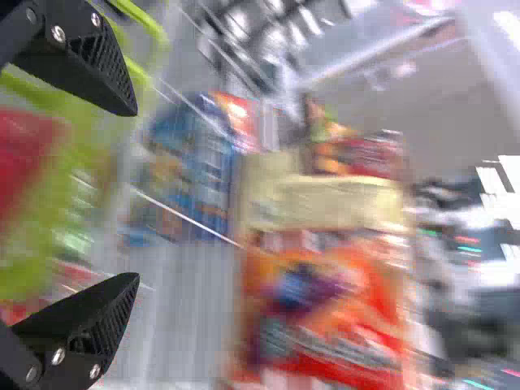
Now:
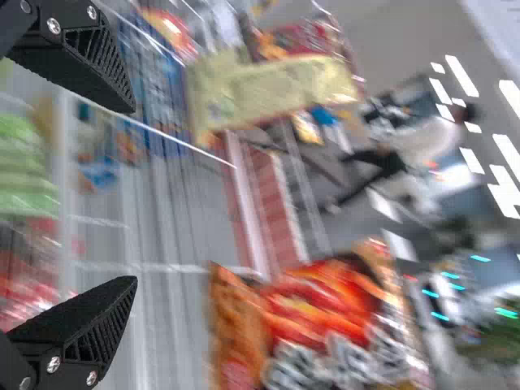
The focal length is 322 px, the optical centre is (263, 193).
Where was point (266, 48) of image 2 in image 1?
[322, 160]
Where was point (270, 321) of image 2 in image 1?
out of view
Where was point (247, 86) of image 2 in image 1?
[297, 195]
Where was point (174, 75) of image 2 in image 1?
[229, 160]
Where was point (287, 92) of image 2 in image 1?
[339, 209]
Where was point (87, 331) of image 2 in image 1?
on the gripper
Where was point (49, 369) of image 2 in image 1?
on the gripper
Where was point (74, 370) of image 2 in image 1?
on the gripper
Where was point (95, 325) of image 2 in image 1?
on the gripper
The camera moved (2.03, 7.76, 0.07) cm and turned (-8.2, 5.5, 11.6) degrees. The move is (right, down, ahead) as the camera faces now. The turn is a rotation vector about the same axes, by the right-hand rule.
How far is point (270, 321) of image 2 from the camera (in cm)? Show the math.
Same point in image 1: out of view, so can't triangulate
Depth ≈ 28.9 cm
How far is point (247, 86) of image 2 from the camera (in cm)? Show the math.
Same point in image 1: (297, 195)
Lens distortion: small
Corrected for the turn = (297, 195) rotated by (8.2, -5.5, -11.6) degrees = (261, 145)
Parallax in y = 145 - 86 = 59 px
Pixels from centre = 145 - 193 = -48 px
Depth = (focal length * move down - pixels from centre * move ahead) / parallax = (322 * 7.76 - (-48) * 0.07) / 59 = (2498.72 - (-3.36)) / 59 = 2502.08 / 59 = 42.4 cm
